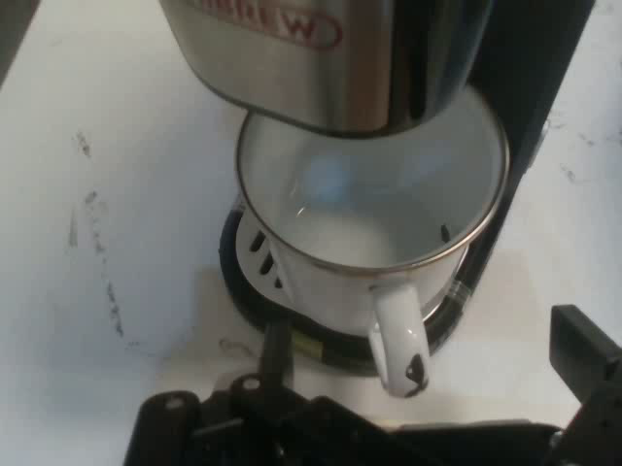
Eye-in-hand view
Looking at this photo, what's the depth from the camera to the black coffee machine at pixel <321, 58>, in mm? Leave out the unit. 111
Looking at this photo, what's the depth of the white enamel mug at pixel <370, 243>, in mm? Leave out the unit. 270
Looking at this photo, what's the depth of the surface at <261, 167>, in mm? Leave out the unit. 213
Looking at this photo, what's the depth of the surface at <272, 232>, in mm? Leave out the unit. 184
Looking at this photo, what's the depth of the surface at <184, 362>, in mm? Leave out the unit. 261
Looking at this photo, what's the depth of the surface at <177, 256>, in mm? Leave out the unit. 284
